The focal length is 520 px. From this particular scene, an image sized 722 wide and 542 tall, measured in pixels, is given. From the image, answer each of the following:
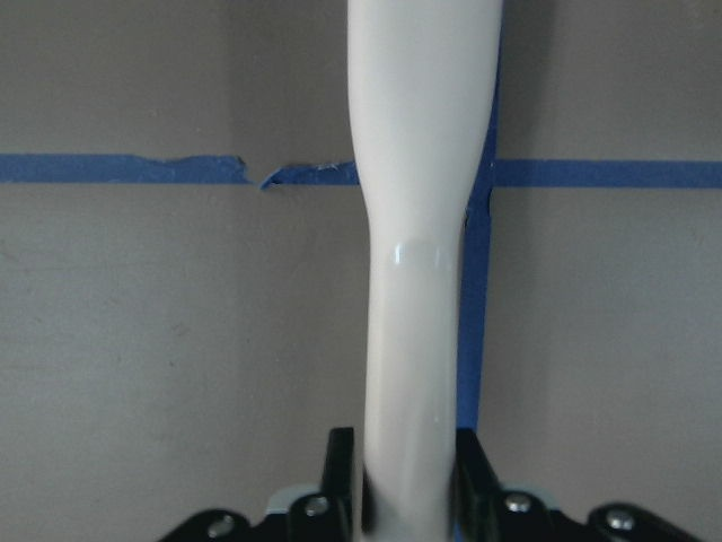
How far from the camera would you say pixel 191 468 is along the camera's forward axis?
20.8 centimetres

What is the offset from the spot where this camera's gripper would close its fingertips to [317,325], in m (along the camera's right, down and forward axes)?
(-0.029, -0.038, 0.036)

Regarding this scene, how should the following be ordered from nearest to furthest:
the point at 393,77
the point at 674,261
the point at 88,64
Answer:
the point at 393,77 → the point at 88,64 → the point at 674,261

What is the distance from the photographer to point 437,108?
0.448 ft

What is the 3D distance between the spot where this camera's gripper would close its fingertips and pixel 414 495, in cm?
2.4

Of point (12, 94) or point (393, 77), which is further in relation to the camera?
point (12, 94)

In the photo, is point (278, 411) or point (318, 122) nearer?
point (318, 122)

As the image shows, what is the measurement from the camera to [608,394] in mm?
207

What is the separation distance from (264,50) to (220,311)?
9.3 centimetres

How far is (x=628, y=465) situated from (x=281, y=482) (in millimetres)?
142

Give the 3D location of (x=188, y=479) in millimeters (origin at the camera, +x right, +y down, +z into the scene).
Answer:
(-69, 83, 209)

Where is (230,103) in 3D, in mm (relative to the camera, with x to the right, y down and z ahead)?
(-45, -58, 178)

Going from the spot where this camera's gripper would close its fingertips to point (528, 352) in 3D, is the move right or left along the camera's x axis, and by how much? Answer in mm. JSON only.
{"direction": "right", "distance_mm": 52}

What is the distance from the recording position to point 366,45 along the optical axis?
137 mm

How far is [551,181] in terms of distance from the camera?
0.187 metres

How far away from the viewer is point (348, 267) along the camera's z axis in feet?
0.630

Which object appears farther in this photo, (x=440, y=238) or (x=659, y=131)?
(x=659, y=131)

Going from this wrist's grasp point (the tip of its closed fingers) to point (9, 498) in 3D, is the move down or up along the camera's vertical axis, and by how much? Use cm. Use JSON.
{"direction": "down", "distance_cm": 3.3}

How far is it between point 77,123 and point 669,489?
0.883 ft

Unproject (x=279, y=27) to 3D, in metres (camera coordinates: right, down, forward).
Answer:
(-0.028, -0.081, 0.173)

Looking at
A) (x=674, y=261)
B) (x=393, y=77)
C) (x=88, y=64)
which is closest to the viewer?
(x=393, y=77)

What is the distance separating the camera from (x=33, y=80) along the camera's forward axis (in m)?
0.175

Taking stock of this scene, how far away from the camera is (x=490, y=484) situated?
0.123 m

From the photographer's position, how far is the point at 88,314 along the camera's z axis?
0.632 ft

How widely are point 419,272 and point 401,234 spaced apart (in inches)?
0.44

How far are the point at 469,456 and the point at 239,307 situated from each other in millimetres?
99

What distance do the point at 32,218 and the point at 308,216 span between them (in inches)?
3.84
